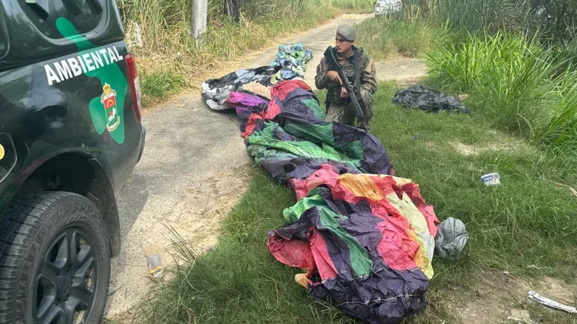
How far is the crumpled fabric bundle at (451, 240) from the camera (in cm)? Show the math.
Edge pixels: (451, 217), (451, 258)
Actual span ~ 26.9 cm
Apparent span = 258 - 217 = 41 px
Focal length ~ 430 px
Depth = focal length * actual span / apparent span = 430 * 26.9 / 41 = 282.1 cm
